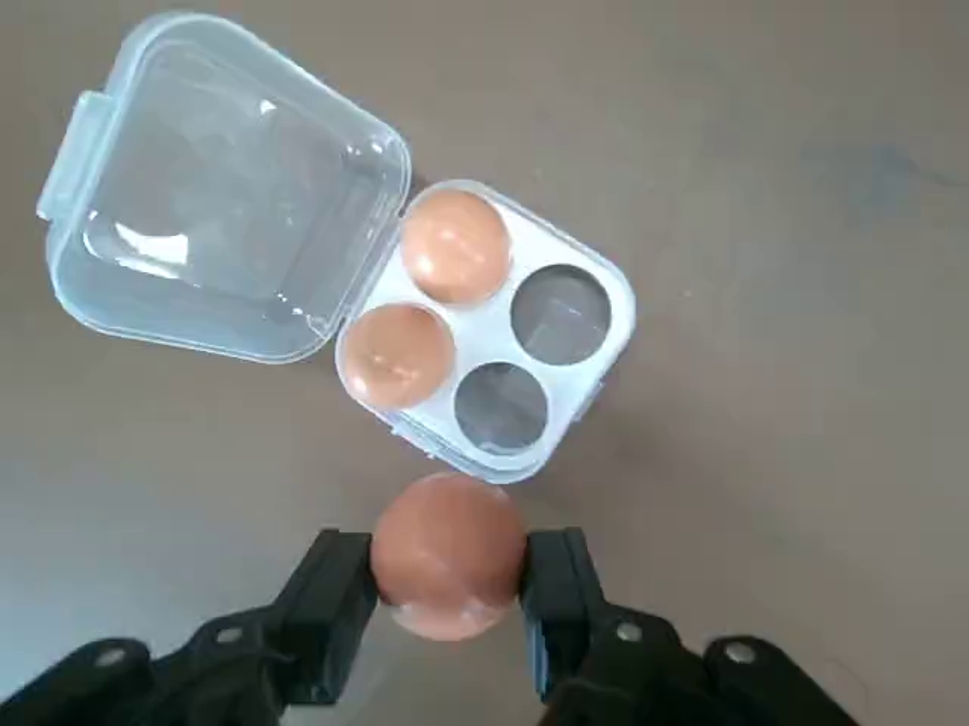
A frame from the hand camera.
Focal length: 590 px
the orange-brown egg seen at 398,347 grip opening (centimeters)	4.4
